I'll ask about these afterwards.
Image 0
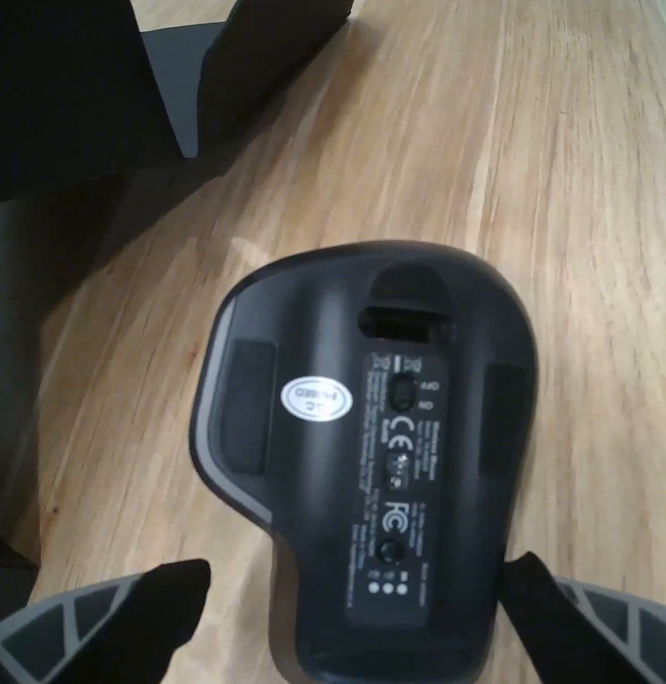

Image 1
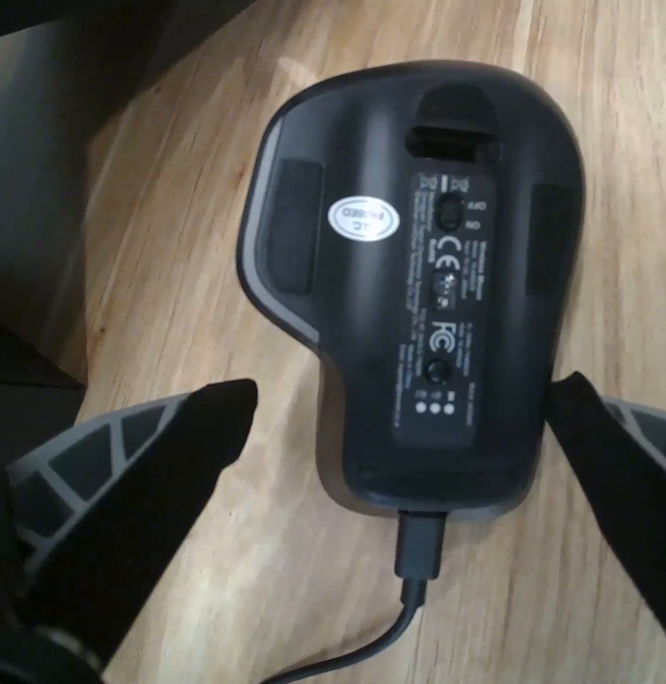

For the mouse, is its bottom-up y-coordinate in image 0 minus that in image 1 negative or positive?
negative
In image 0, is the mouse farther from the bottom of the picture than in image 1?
no
